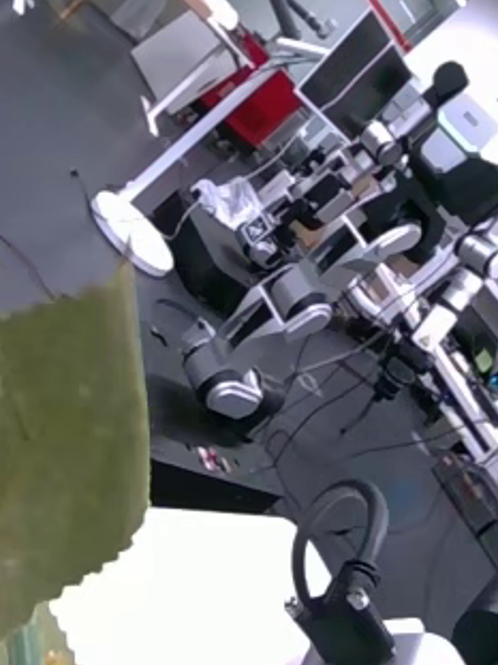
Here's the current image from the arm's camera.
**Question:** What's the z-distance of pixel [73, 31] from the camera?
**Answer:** about 5.30 m

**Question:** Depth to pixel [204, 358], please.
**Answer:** about 2.54 m

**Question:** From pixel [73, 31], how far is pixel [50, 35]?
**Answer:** about 0.53 m

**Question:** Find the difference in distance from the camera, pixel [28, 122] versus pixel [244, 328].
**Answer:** about 1.14 m

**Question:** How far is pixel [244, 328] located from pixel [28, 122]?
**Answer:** about 1.73 m

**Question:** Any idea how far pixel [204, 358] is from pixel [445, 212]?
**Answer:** about 0.83 m

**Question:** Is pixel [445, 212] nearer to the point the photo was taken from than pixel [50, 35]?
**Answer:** yep

